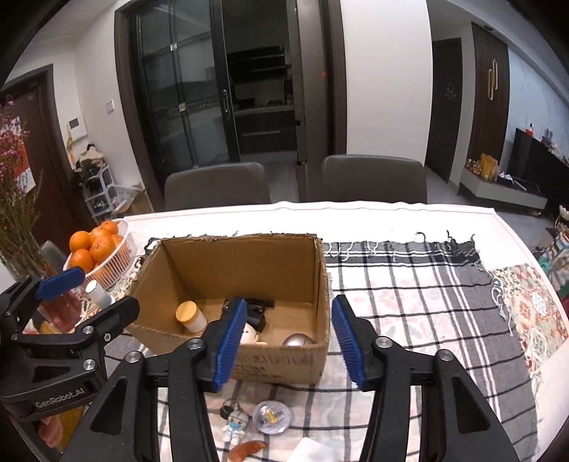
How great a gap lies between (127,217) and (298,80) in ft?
4.382

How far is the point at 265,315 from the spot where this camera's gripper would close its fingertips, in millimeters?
236

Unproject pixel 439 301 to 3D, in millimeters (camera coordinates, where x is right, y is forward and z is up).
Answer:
(286, 333, -106)

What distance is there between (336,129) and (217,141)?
2.713ft

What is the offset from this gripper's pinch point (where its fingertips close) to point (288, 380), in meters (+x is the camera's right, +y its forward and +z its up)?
(0.000, 0.110, -0.134)

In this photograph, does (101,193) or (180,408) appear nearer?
(180,408)

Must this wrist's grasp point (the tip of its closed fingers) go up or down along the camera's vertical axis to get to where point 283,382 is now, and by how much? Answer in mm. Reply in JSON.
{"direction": "down", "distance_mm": 148}

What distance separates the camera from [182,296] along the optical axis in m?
0.338

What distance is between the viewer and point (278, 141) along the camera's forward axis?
120.52 inches

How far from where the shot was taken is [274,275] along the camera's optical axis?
1.055 ft

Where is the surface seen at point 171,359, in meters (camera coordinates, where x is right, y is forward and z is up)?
(-0.042, 0.064, -0.042)

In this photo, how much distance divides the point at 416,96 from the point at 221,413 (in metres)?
1.650

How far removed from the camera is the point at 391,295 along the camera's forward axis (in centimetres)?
36.2

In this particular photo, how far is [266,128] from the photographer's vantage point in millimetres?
2949

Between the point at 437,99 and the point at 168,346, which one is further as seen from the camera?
the point at 437,99

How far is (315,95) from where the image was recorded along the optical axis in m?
1.241

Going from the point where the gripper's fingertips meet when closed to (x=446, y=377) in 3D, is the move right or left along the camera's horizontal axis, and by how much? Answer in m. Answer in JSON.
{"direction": "right", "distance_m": 0.051}

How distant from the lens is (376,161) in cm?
62.3

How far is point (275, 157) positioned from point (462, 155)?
2627mm

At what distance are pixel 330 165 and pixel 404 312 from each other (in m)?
0.479

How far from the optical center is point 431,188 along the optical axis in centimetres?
219.2

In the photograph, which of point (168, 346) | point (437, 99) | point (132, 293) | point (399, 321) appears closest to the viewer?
point (168, 346)

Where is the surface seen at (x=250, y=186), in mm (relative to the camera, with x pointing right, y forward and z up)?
(-109, 631, 175)

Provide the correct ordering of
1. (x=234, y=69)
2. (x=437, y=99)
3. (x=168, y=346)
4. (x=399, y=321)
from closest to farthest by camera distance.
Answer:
1. (x=168, y=346)
2. (x=399, y=321)
3. (x=437, y=99)
4. (x=234, y=69)

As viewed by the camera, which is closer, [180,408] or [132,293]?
[180,408]

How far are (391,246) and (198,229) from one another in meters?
0.496

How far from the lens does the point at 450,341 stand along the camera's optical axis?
0.268m
